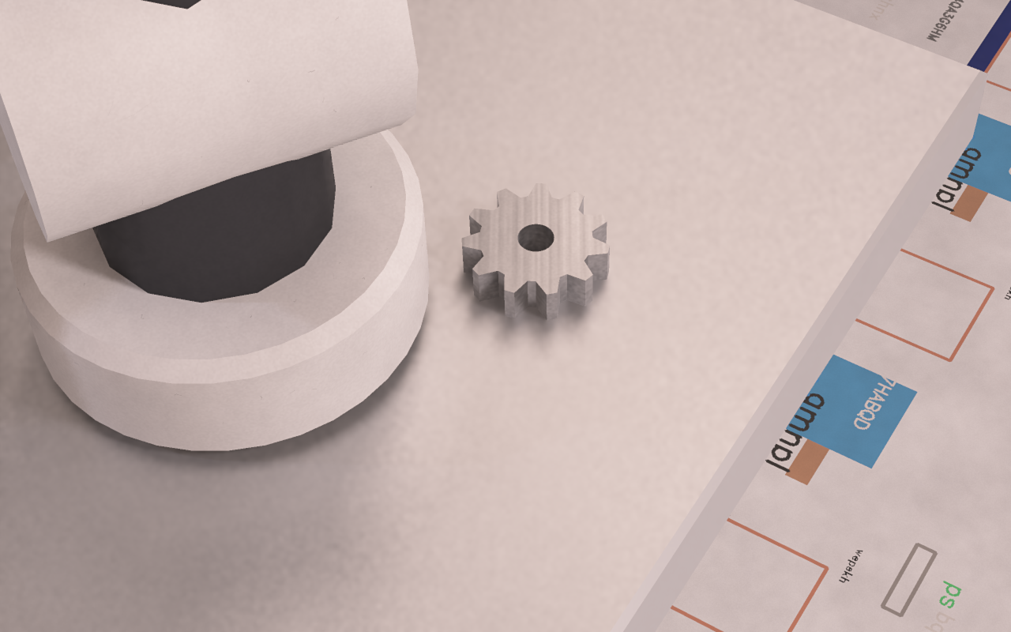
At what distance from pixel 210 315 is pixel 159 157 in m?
0.062

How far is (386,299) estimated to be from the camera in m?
0.445

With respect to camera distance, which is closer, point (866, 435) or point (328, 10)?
point (328, 10)

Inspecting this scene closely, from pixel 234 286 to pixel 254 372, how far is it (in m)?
0.022

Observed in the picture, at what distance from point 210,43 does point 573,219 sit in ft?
0.455

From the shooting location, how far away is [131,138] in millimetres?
380

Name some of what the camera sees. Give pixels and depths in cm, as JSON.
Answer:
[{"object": "gear", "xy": [528, 270], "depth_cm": 47.7}]

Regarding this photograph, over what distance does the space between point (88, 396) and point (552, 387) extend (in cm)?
11.3

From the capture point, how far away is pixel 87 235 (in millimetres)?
455

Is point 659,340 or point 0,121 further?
point 659,340

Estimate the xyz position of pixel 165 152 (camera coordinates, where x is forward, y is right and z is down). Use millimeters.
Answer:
(385, -70, -34)

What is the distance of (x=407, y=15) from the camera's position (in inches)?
15.34

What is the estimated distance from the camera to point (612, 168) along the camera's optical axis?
0.513 meters

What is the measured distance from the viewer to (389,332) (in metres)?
0.454

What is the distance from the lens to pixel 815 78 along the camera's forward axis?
53.3cm

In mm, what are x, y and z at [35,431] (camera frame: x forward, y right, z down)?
(462, -116, 29)

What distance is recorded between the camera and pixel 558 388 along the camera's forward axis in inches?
18.36

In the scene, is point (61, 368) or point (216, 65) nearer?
point (216, 65)
